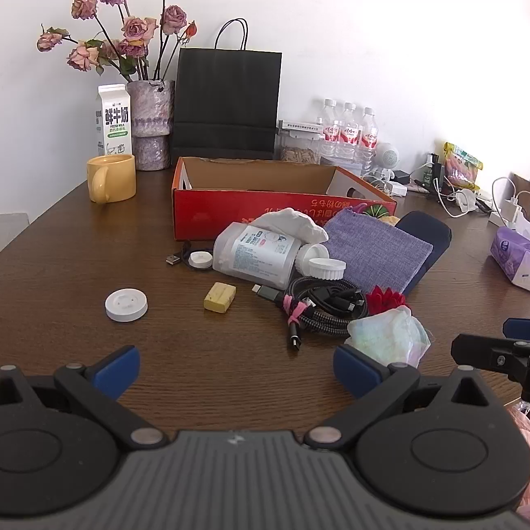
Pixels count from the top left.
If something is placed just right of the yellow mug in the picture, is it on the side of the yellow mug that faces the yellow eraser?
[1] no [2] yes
[2] yes

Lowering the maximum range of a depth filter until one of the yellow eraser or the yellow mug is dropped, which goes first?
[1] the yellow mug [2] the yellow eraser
[1] the yellow mug

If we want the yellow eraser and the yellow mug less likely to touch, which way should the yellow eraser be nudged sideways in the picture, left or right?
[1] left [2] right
[2] right

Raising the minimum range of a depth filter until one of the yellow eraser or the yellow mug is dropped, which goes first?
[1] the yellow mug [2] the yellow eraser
[2] the yellow eraser

